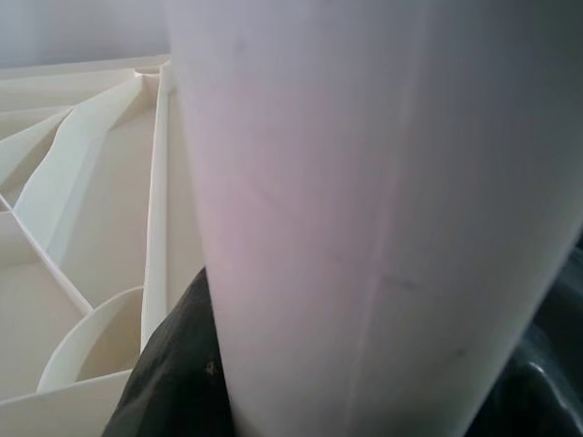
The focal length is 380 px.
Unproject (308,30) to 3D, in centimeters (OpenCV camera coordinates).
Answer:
(0.2, -2.2, 4.5)

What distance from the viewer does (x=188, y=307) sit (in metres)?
0.07

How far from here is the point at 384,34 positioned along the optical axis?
0.04 metres

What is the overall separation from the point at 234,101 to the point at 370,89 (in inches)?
0.74

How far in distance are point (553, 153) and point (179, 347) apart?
0.197ft

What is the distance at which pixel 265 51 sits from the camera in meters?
0.05

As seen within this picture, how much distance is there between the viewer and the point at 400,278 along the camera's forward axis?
0.05 meters

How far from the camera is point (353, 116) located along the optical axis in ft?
0.15

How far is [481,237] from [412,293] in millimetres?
12

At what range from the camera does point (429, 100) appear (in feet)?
0.14

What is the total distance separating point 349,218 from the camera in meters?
0.05

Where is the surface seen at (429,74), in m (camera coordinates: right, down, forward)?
(0.016, -0.016, 0.043)

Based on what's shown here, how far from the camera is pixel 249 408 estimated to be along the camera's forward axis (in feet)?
0.20

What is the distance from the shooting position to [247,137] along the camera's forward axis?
0.176 feet

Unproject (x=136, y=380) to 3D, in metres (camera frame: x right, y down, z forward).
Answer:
(-0.025, 0.026, 0.061)

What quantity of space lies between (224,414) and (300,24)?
58 millimetres
